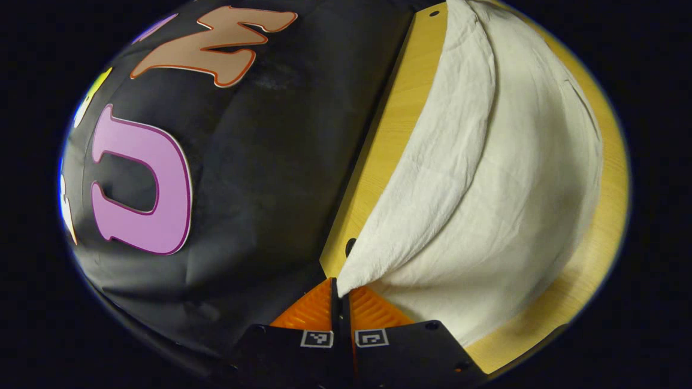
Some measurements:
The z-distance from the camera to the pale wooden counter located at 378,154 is 401 mm.
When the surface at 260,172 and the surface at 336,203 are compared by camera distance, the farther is the surface at 336,203.
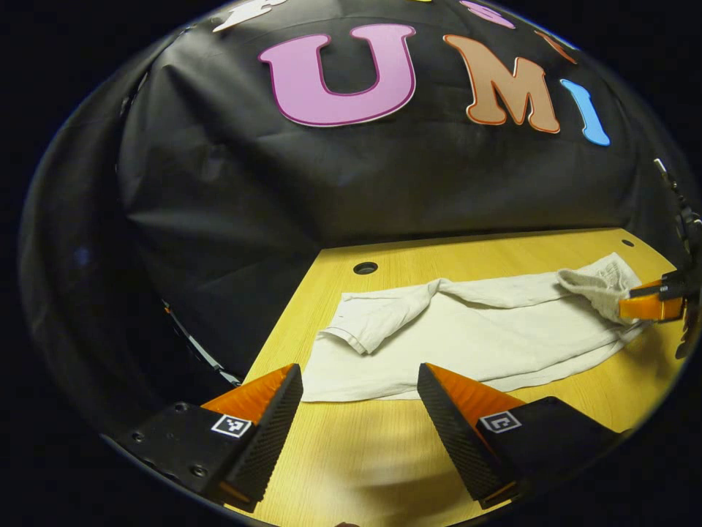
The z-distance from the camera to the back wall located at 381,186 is 462 mm.
